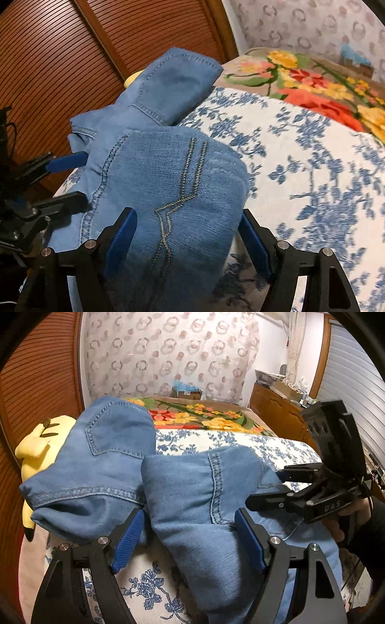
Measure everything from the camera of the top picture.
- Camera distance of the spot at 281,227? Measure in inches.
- Around 4.1 in.
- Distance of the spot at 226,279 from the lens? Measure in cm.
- Around 9.3 cm.
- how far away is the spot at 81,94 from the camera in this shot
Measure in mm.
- Around 584 mm.
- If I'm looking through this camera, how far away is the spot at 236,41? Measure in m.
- Around 1.700 m.
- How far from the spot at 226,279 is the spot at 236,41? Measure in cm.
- Around 225.3 cm.
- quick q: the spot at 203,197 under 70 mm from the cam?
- No.
